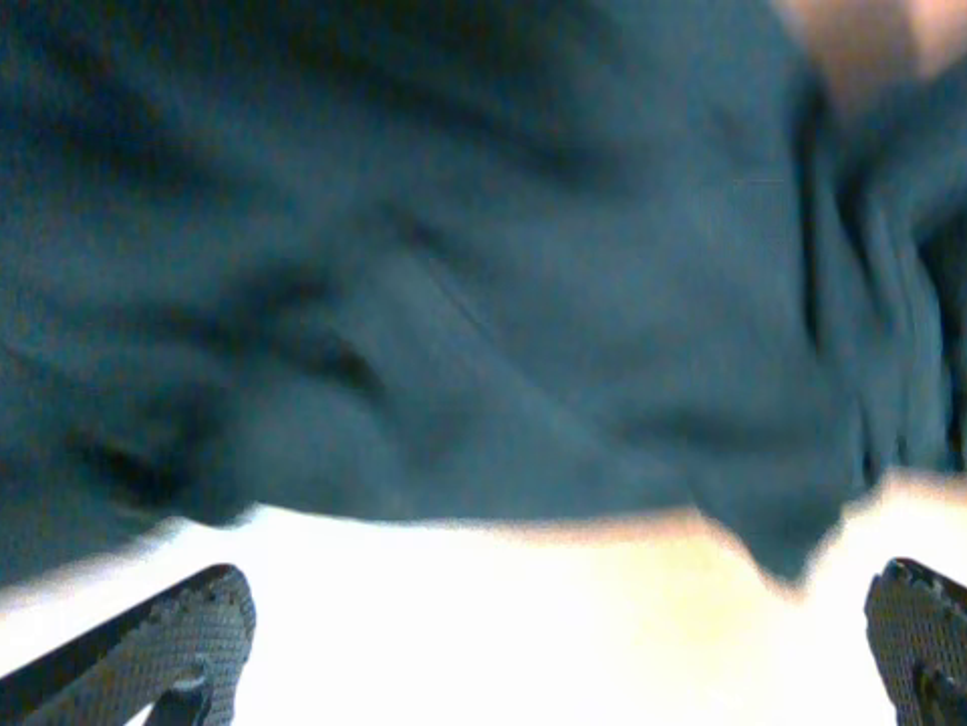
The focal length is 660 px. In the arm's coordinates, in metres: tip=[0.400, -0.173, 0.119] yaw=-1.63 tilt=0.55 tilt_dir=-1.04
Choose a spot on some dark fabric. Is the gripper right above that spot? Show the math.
Dark fabric: pixel (389, 261)
Spot straight below the gripper: (380, 414)
Gap right in the picture ≈ 0.005 m
Gap up in the picture ≈ 0.047 m
Picture right, in the arm's axes = (cos(yaw), sin(yaw)) = (cos(-1.63), sin(-1.63)) = (-0.059, -0.998)
Picture up, in the arm's axes = (-sin(yaw), cos(yaw)) = (0.998, -0.059)
Move = gap right * picture right + gap up * picture up = 0.005 * (-0.059, -0.998) + 0.047 * (0.998, -0.059) = (0.047, -0.008) m
Target = tip + move = (0.400, -0.173) + (0.047, -0.008) = (0.447, -0.181) m
Length of the move = sqrt(0.047^2 + (-0.008)^2) = 0.048 m
Lined up (within 0.02 m)? 0.048 >= 0.02, so no
